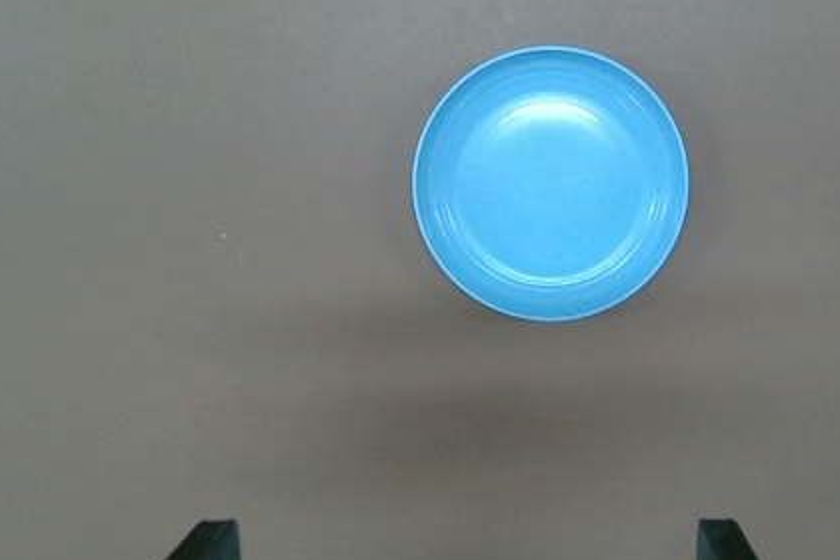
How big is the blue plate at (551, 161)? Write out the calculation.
Physical span ≈ 19.5 cm
Edges: (551, 47), (551, 319)
Span in the image = 319 − 47 = 272 px
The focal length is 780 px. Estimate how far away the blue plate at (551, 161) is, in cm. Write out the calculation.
Depth = focal length × physical span ÷ span in the image = 780 × 19.5 ÷ 272 = 55.9 cm
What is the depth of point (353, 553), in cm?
62.3
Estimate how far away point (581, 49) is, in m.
0.564
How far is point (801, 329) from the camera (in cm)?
59.5
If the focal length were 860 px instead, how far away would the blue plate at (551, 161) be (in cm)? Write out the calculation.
Depth = focal length × physical span ÷ span in the image = 860 × 19.5 ÷ 272 = 61.7 cm
